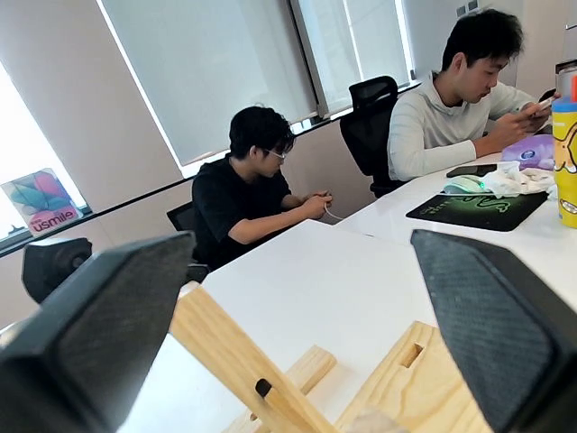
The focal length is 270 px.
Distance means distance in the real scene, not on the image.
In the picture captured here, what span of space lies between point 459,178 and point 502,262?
78.3cm

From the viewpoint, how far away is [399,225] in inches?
27.11

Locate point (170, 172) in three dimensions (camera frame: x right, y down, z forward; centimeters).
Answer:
(-71.7, -32.7, 159.3)

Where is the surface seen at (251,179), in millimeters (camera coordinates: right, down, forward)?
(-176, -206, 1124)

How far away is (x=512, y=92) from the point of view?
113.7cm

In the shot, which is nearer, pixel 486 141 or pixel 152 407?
pixel 152 407

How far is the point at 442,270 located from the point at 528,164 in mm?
779

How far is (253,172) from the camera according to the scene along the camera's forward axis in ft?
3.591

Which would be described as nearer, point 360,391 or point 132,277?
point 132,277

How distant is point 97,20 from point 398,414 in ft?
6.373

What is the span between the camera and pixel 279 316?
1.682 ft

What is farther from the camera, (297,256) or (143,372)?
(297,256)

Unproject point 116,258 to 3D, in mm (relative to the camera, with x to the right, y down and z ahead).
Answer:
(-43, 7, 67)

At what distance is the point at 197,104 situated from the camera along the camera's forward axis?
1.718 m

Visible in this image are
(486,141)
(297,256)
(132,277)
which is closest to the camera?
(132,277)

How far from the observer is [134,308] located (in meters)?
0.067

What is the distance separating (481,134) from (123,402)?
1.446 metres

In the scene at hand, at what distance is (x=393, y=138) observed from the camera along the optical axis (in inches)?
41.77

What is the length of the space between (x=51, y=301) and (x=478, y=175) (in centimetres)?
94.7

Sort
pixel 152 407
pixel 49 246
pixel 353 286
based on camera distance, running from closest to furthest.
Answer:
pixel 49 246 → pixel 152 407 → pixel 353 286

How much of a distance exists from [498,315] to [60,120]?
1.832 meters

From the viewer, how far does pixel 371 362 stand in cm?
36.2

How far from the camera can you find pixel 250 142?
990mm
